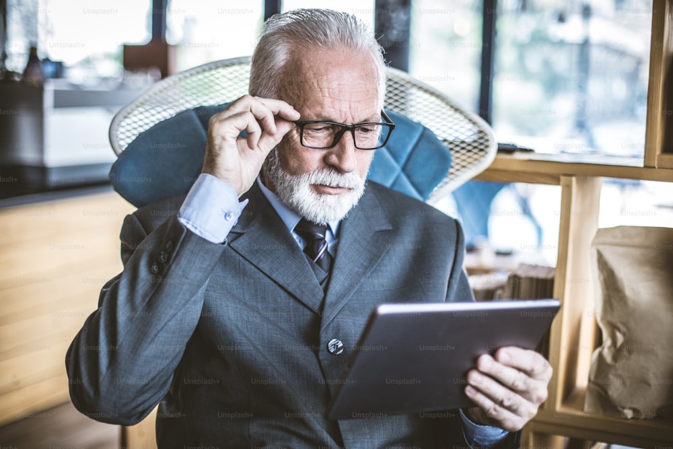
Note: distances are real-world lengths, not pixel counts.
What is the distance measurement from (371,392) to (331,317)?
12.5 inches

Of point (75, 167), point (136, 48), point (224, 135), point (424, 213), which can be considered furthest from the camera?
point (136, 48)

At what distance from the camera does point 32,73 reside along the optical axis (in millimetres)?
3285

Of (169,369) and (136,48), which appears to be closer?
(169,369)

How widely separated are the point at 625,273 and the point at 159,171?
3.68 ft

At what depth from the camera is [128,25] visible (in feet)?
18.9

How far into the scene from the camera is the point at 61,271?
10.1ft

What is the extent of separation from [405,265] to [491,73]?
13.5 feet

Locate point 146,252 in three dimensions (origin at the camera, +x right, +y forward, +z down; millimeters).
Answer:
(-345, 1289, 50)

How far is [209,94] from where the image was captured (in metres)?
1.87

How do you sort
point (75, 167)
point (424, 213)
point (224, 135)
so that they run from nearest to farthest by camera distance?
point (224, 135) < point (424, 213) < point (75, 167)

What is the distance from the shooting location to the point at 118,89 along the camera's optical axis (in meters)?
3.58

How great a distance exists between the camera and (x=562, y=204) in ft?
5.93

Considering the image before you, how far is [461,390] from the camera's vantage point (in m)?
1.19

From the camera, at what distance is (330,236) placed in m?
1.55

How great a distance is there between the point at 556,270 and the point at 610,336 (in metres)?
0.21

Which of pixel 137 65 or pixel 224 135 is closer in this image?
pixel 224 135

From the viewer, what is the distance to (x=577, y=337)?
1947 millimetres

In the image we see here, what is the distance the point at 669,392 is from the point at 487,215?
2.93m

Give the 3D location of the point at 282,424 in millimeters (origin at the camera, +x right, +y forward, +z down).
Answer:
(-103, 1374, 387)

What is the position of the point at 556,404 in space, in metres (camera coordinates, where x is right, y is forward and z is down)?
(0.58, 1.86, 0.47)

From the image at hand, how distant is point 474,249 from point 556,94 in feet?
5.66

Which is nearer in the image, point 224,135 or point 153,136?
point 224,135
